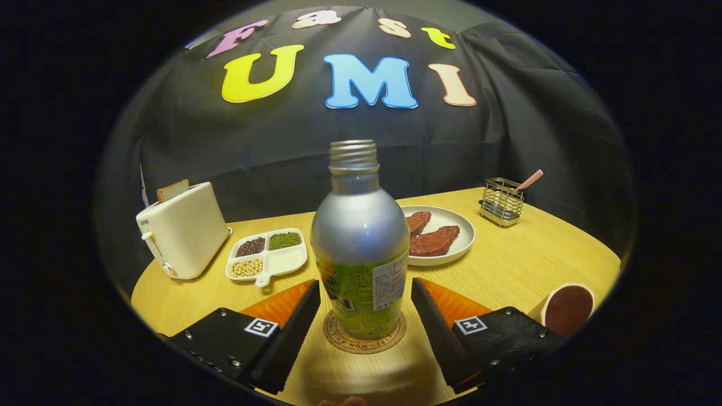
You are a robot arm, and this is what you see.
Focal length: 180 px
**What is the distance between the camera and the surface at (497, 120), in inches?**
Its depth is about 23.6 in.

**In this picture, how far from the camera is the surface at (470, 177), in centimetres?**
Approximately 68.7 cm.

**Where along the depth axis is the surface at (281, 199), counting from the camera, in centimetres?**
52.2 cm or so.

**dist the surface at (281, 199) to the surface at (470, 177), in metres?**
approx 0.733 m

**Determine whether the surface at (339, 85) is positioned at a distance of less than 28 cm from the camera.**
no

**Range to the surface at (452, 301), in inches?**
Roughly 3.8 in.

